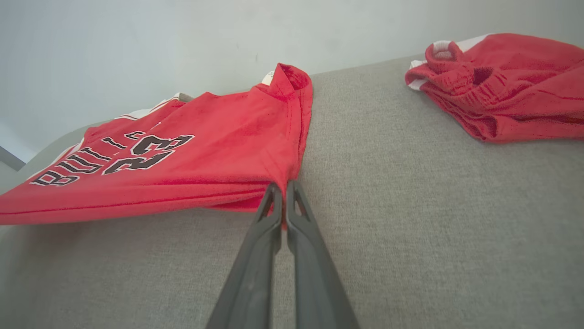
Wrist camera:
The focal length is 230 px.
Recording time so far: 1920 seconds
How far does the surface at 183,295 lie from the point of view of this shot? I'd say 16.9 cm.
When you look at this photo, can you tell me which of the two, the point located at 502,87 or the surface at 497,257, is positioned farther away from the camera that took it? the point located at 502,87
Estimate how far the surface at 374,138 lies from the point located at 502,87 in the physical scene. Close to 10.4 cm.
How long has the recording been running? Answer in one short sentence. The recording has been running for 1920 seconds.
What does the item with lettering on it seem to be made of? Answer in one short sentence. It seems to be made of soft, flexible fabric.
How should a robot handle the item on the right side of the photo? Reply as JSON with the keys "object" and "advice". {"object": "crumpled red garment", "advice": "Pinch a loose fold gently, lift slowly and let it unfold before laying it flat."}
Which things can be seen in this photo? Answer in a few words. Two red garments, gripper fingers, grey surface, pale wall
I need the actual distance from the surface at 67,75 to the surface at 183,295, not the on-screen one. roughly 82.6 cm
